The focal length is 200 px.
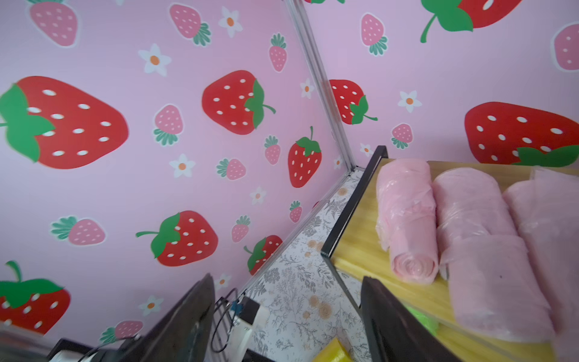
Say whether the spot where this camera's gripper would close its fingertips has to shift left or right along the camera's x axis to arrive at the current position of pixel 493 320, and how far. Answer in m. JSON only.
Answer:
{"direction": "right", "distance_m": 0.149}

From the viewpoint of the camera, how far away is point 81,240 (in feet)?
1.58

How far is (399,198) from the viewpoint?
0.23 meters

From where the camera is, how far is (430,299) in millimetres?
199

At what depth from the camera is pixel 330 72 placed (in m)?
0.69

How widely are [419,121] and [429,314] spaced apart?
525 mm

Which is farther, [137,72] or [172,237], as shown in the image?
[172,237]

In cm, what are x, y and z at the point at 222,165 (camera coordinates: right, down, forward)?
(-19.3, -3.4, 62.5)

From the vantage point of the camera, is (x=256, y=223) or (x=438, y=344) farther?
(x=256, y=223)

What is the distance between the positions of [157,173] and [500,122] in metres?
0.82

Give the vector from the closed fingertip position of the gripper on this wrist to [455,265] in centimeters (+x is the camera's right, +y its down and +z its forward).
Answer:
(15.0, 2.2, 8.5)

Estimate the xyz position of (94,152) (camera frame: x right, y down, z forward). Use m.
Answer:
(-0.430, -0.053, 0.457)

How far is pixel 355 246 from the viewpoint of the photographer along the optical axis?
0.27m

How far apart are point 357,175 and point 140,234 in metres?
0.78

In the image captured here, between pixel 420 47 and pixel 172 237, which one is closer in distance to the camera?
pixel 420 47

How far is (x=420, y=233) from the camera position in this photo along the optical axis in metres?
0.20

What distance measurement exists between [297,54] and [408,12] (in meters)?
0.33

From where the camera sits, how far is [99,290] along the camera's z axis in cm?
52.6

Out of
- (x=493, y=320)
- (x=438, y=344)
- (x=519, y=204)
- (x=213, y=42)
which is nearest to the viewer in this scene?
(x=438, y=344)

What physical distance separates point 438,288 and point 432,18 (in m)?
0.49

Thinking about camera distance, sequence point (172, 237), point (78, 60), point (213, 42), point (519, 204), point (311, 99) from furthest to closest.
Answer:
1. point (311, 99)
2. point (172, 237)
3. point (213, 42)
4. point (78, 60)
5. point (519, 204)

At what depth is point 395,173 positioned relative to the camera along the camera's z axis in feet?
0.85

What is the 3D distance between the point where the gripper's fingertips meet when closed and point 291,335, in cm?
57.8

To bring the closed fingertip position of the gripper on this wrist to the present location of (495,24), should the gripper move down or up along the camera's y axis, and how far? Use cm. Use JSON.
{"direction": "up", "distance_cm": 30.5}

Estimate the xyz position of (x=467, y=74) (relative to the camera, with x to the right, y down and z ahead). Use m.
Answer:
(0.390, -0.204, 0.433)

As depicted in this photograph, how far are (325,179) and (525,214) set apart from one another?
715 millimetres

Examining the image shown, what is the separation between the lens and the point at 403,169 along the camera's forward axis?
25.9 centimetres
